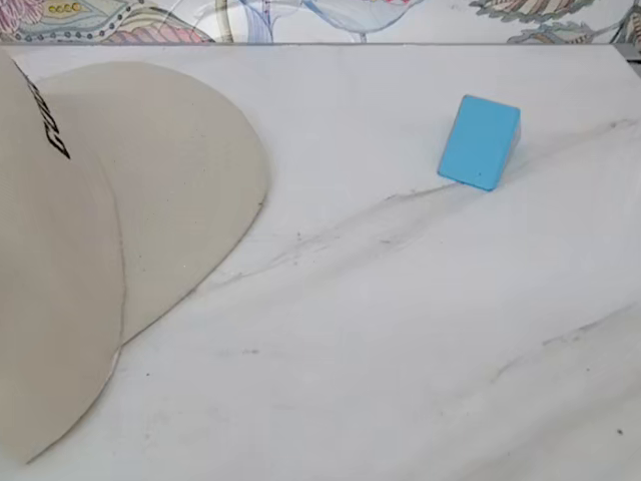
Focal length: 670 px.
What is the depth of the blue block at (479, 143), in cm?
31.2
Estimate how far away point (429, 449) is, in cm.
21.9
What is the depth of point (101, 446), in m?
0.216
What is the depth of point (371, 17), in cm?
47.4
